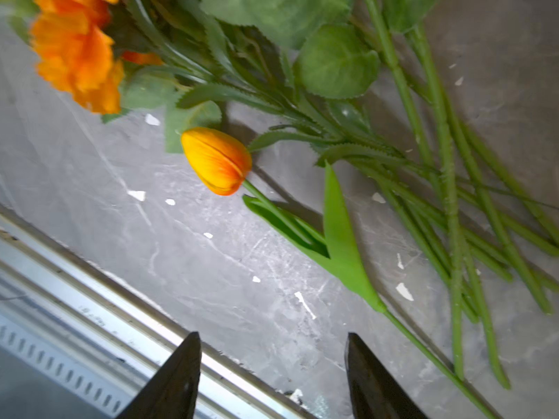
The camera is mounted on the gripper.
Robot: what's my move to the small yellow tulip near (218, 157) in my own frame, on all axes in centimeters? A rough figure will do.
left by 3, up by 5, forward by 7
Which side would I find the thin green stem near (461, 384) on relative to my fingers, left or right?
right
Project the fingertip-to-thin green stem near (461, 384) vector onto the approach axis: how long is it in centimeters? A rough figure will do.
5
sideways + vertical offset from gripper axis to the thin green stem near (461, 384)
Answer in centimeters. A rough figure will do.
right by 15, down by 11
